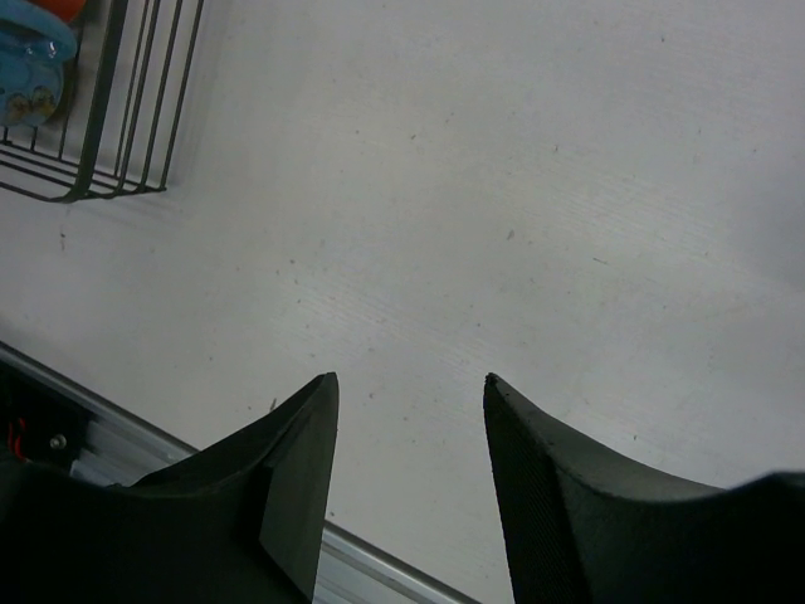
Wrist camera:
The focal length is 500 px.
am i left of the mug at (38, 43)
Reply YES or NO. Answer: NO.
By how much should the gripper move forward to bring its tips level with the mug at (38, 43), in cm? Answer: That'd be 30.4 centimetres.
